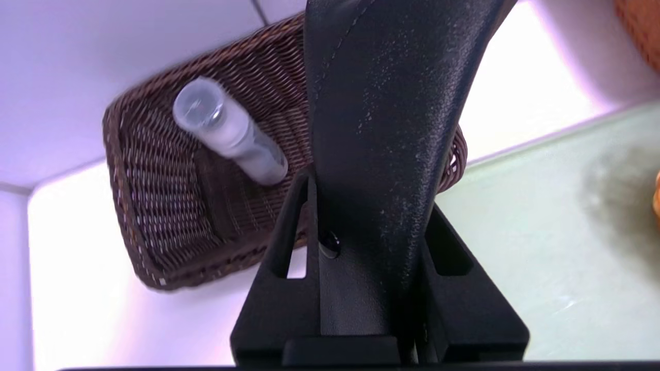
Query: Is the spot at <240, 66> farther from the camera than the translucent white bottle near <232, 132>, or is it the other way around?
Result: The farther one is the spot at <240, 66>.
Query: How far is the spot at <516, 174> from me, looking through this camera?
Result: Roughly 33.8 cm from the viewpoint.
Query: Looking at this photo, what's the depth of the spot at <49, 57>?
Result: About 28.0 cm.
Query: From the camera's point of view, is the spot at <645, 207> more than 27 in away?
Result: No.
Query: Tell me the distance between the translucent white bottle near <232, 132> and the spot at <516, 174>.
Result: About 28.0 cm, straight-line.
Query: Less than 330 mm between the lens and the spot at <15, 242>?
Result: No.
